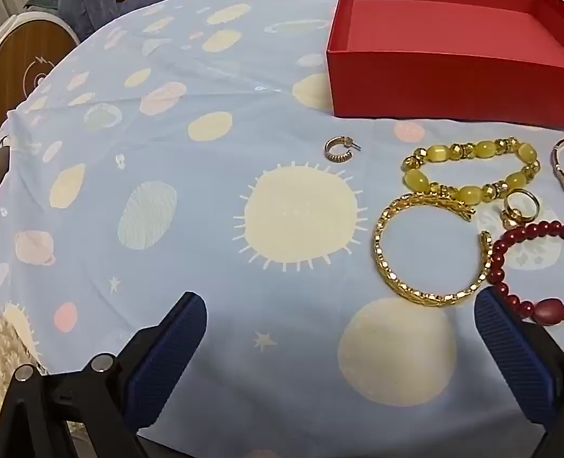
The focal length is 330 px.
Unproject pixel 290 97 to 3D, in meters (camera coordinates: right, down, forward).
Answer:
(0.004, -0.095, 0.226)

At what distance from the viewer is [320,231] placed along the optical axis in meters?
0.162

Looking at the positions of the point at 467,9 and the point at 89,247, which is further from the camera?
the point at 467,9

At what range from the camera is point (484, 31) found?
0.779 feet

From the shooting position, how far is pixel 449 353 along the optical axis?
0.382 feet

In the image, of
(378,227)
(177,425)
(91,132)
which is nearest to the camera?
(177,425)

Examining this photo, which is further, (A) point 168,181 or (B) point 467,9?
(B) point 467,9

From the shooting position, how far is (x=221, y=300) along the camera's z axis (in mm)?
153

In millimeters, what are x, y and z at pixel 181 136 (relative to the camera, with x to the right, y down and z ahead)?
(-75, -65, 227)

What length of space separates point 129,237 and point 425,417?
0.181m

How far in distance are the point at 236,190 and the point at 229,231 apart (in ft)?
0.091

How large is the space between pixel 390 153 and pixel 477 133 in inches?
2.39

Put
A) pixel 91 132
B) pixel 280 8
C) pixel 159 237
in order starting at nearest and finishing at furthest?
pixel 159 237, pixel 91 132, pixel 280 8

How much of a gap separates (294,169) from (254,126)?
0.053 metres

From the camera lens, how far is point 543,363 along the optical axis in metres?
0.058

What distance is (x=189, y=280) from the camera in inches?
6.42

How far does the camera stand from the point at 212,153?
209mm

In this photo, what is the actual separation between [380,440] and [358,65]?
185 millimetres

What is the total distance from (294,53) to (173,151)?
0.139 meters

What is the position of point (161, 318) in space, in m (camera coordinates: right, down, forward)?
(-0.061, 0.045, 0.154)

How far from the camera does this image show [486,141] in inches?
6.33

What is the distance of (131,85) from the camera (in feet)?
0.986

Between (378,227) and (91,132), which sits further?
(91,132)
